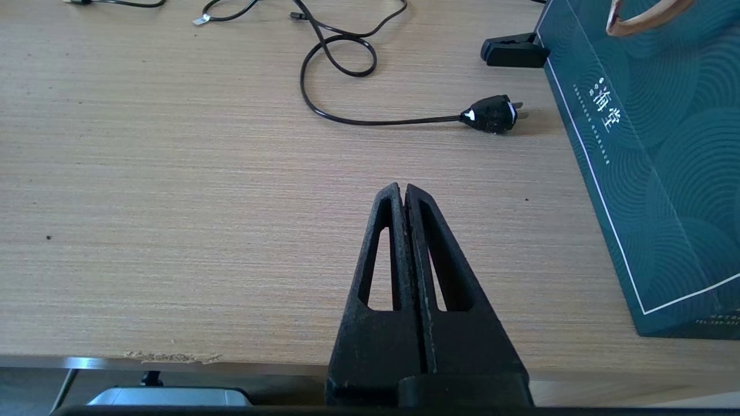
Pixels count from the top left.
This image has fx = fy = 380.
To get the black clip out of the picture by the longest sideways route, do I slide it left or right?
left
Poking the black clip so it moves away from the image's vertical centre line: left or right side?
left
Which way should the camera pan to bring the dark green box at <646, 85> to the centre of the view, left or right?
right
